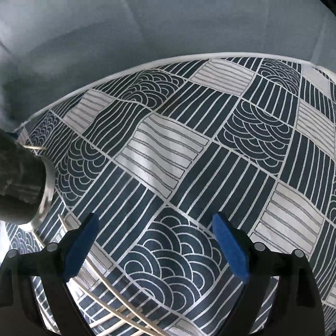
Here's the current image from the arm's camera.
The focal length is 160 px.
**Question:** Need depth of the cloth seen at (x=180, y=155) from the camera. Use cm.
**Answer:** I'd say 14.8 cm.

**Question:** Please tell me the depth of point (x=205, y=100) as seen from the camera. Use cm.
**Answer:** Around 17.1 cm.

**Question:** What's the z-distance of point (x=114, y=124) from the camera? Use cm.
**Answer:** Its depth is about 18.1 cm.

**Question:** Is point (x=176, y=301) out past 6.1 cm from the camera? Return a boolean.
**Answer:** True

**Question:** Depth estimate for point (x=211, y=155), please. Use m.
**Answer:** Looks like 0.143 m.

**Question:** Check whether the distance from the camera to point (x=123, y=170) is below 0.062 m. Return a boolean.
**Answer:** False

